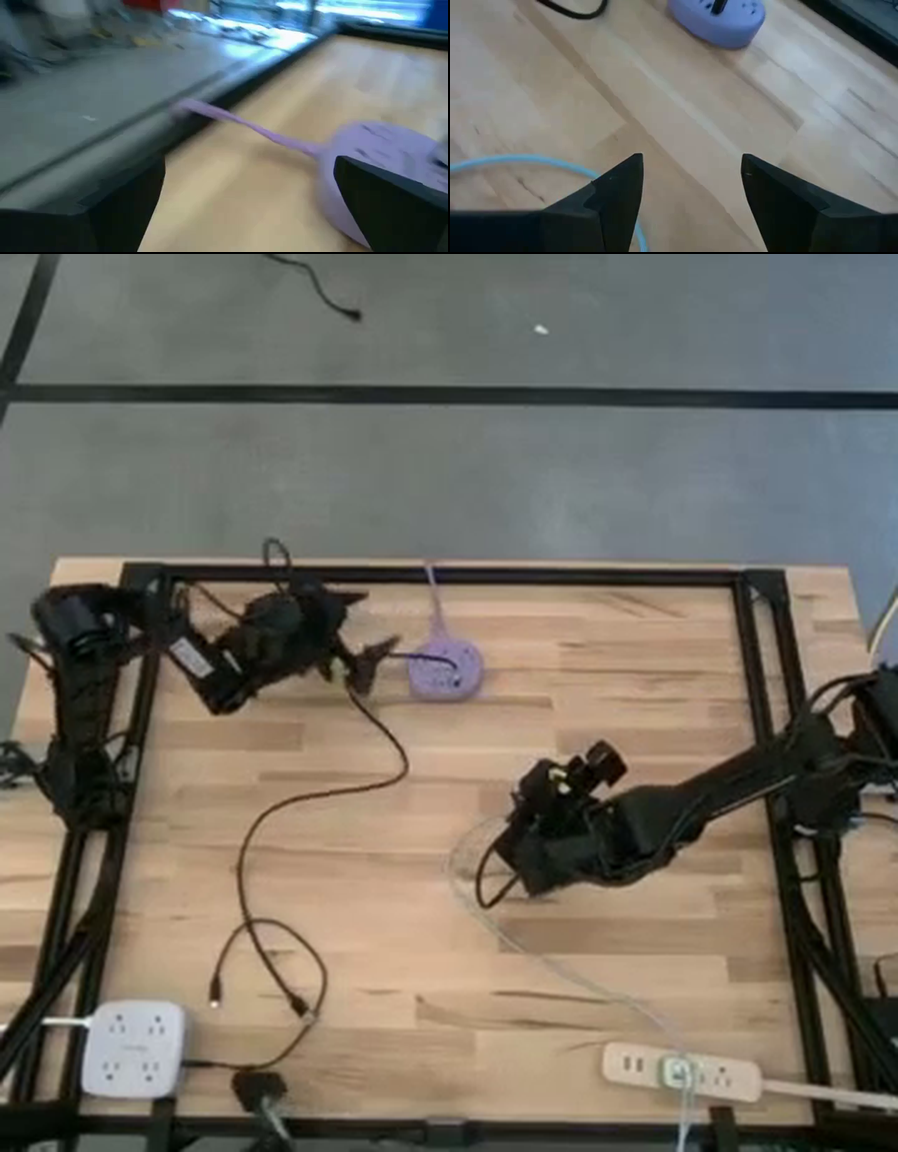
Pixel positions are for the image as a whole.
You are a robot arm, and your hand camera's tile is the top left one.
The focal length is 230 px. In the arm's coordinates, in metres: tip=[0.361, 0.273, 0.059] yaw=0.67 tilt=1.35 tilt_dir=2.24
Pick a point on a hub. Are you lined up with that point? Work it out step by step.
Hub: pixel (381, 150)
Going straight down, the gripper lands at: (242, 248)
Gap right in the image ≈ 0.116 m
Gap up in the image ≈ 0.061 m
Image right, in the arm's axes = (cos(yaw), sin(yaw)) = (cos(0.67), sin(0.67)) = (0.784, 0.621)
Image up, in the arm's axes = (-sin(yaw), cos(yaw)) = (-0.621, 0.784)
Move = gap right · image right + gap up · image up = 0.116 · (0.784, 0.621) + 0.061 · (-0.621, 0.784) = (0.053, 0.120) m
New position = tip + move = (0.361, 0.273) + (0.053, 0.120) = (0.414, 0.393) m
Distance to move = √(0.053² + 0.120²) = 0.131 m
Lined up (within 0.02 m)? 0.131 ≥ 0.02, so no
